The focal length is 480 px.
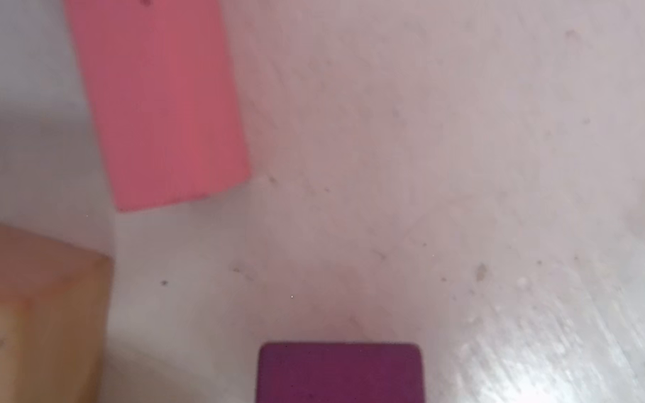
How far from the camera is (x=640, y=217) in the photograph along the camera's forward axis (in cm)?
9.3

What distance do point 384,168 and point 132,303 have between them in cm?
6.4

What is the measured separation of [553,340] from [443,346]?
24 mm

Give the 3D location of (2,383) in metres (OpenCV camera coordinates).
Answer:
(-0.056, 0.030, 0.082)

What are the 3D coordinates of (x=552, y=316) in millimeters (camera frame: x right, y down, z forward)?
(49, 23, 99)

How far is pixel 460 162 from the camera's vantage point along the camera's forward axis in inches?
3.78

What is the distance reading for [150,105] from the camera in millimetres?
73

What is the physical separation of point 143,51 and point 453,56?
0.181 feet

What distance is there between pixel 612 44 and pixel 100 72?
0.287 feet

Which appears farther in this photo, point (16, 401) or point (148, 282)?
point (148, 282)

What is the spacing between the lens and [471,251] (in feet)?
0.325

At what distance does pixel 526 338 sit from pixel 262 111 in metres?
0.072

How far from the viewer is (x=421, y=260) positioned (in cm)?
10.1

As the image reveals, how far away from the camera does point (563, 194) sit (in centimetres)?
9.4

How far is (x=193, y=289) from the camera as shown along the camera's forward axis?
4.27 inches

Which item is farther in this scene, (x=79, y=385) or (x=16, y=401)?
(x=79, y=385)

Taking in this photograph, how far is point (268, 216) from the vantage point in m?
0.103

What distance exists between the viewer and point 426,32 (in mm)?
93

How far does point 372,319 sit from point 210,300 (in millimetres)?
37

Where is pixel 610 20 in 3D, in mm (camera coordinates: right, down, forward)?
(52, -30, 89)
